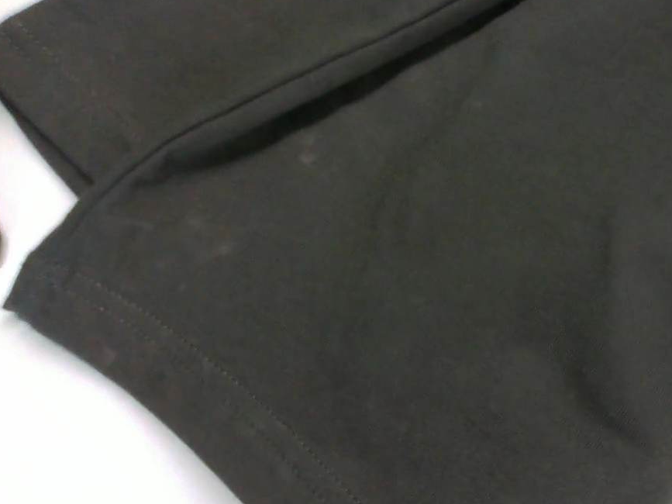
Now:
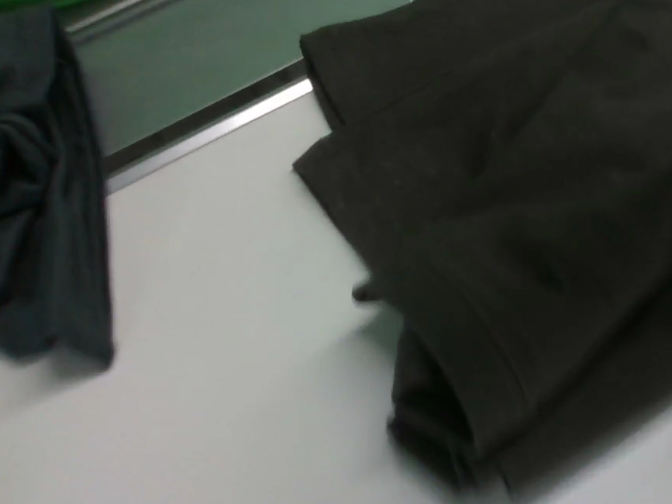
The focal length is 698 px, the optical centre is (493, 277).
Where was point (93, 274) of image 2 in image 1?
out of view
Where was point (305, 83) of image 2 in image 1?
out of view
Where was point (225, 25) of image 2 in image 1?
out of view
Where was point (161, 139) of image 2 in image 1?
out of view
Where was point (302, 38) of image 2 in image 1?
out of view
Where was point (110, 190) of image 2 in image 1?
out of view
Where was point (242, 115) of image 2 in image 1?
out of view
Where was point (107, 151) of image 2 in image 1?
out of view
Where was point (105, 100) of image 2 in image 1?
out of view
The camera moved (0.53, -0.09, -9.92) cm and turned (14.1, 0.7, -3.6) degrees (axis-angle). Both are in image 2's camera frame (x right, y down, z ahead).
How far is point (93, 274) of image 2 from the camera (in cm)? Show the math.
In image 1: out of view, so can't triangulate
Estimated depth ≈ 33.2 cm
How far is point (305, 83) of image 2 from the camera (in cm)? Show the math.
In image 1: out of view, so can't triangulate
Estimated depth ≈ 39.3 cm
